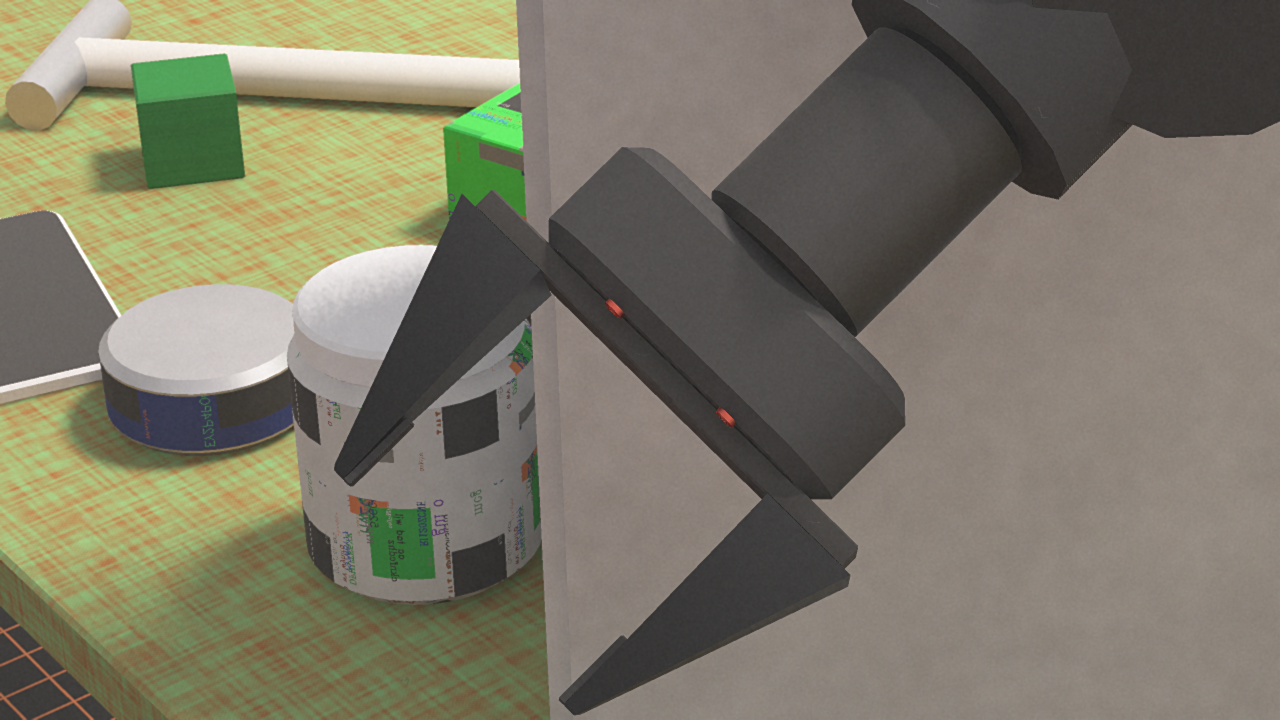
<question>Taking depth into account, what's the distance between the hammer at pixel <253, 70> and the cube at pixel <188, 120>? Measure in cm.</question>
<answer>9.3cm</answer>
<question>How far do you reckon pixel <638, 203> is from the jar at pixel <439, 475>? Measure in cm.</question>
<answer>34.4cm</answer>
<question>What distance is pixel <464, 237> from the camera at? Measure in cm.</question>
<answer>55.4cm</answer>
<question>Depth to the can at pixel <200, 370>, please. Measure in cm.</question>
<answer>98.7cm</answer>
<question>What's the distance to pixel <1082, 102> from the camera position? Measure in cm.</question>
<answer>54.1cm</answer>
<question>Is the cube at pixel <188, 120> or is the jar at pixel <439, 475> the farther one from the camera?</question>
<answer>the cube</answer>
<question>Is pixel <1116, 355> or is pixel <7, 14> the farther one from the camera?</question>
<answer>pixel <7, 14></answer>
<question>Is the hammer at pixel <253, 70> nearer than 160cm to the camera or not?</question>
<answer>yes</answer>
